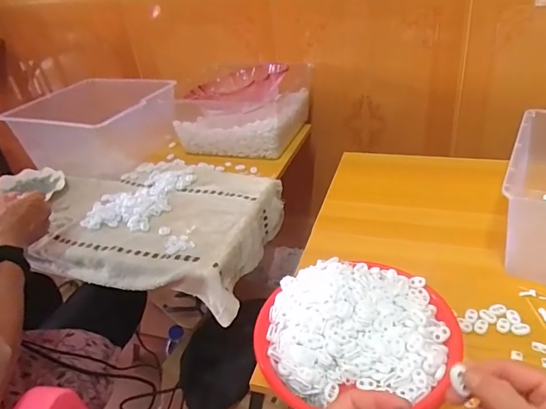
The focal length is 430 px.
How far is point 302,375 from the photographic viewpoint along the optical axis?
0.479 metres

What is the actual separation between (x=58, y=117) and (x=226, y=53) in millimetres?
435

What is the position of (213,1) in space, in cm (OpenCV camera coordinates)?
(-14.2, -48.7, 103.3)

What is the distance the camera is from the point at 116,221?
2.599 feet

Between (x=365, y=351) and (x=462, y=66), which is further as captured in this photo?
(x=462, y=66)

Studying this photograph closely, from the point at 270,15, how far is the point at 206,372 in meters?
0.789

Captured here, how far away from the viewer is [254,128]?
914 mm

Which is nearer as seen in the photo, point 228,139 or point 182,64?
point 228,139

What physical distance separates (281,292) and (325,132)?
655 millimetres

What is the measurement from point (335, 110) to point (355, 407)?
875 millimetres

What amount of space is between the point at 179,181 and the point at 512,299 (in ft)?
2.054

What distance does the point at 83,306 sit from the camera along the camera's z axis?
757 mm

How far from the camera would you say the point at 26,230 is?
2.105ft

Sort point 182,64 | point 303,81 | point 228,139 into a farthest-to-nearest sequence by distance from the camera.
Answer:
point 182,64, point 303,81, point 228,139

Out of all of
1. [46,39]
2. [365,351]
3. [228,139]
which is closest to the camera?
[365,351]

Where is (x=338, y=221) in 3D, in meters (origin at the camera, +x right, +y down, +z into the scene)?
(0.114, 0.030, 0.733)

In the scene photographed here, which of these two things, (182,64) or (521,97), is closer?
(521,97)

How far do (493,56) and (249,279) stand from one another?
846mm

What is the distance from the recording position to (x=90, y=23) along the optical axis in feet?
5.407

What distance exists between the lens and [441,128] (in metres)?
1.025

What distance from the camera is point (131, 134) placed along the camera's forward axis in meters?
0.943

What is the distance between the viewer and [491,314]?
20.94 inches

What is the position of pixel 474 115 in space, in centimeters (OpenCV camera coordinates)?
(47.2, -20.9, 98.2)
